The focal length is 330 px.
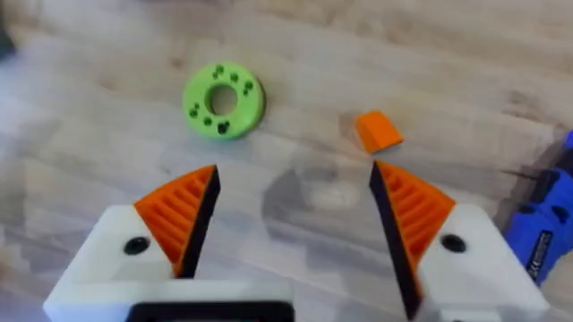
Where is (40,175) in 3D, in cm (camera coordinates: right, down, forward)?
(-30.0, 2.4, 39.2)

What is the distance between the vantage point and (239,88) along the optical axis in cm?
35.4

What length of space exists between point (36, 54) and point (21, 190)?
0.555 feet

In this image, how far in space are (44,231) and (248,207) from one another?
0.814ft

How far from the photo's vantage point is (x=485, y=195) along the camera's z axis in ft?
1.121

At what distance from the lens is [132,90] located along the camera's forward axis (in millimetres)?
388

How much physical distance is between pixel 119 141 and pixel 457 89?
15.19 inches

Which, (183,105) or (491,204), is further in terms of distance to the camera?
(183,105)

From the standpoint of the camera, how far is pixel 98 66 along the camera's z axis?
0.395m

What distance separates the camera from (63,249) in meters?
0.384

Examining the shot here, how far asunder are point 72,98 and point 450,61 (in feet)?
1.441

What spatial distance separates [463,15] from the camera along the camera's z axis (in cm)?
35.7

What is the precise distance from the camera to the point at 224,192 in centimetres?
36.9

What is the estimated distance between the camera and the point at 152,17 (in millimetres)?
393

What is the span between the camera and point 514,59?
0.348 meters

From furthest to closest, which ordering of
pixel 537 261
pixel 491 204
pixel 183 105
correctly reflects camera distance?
pixel 183 105 → pixel 491 204 → pixel 537 261

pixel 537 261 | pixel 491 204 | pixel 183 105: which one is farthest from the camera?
pixel 183 105

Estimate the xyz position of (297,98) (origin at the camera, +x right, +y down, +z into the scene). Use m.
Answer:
(0.008, -0.065, 0.368)

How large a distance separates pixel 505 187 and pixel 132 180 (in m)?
0.408

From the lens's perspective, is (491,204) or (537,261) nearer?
(537,261)

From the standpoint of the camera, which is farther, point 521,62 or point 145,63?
point 145,63

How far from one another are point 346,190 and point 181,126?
0.660 feet

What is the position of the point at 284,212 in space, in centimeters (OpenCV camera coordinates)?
(-0.7, 6.2, 36.1)
